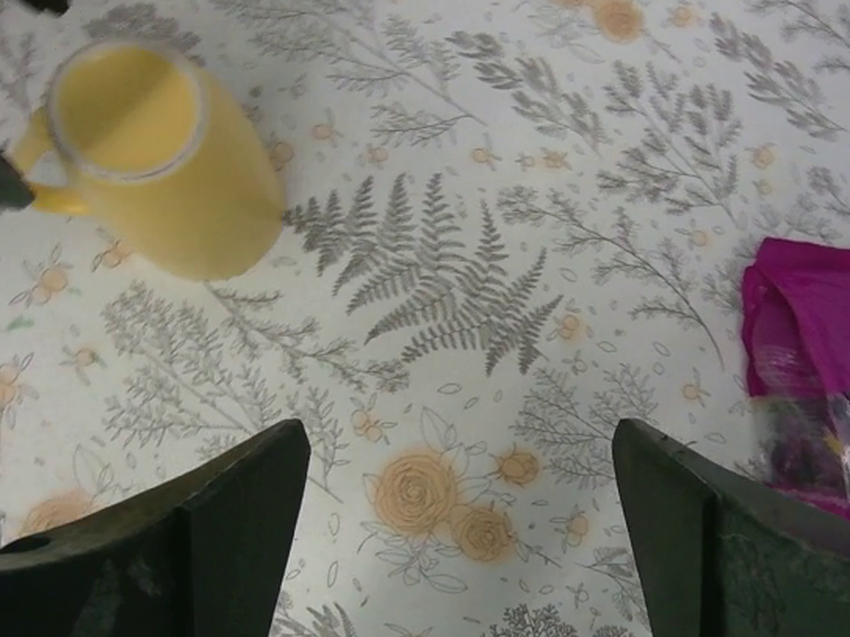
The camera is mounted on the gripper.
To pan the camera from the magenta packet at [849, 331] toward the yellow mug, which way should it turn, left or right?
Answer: Left
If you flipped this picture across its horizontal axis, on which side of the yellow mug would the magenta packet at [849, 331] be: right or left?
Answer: Right
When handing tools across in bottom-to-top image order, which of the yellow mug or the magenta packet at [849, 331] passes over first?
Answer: The magenta packet
